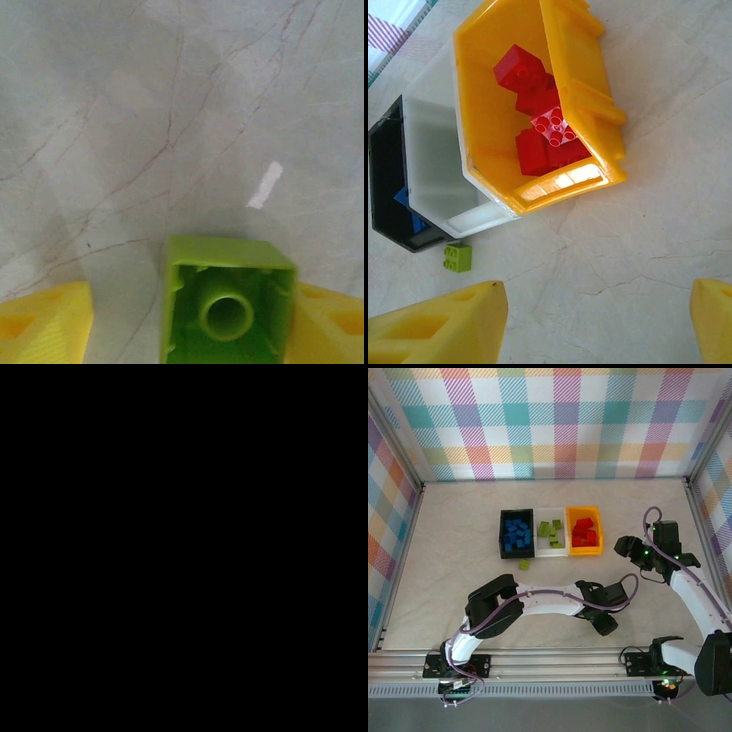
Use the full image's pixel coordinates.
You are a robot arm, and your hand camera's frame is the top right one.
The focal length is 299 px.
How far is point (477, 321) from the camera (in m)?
0.073
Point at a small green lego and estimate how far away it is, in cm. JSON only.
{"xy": [457, 256], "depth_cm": 37.4}
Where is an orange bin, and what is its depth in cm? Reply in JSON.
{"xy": [580, 91], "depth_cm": 20.2}
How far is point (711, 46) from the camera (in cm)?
21.4
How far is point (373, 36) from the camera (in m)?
0.569
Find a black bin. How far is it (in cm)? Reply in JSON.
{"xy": [384, 189], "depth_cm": 40.8}
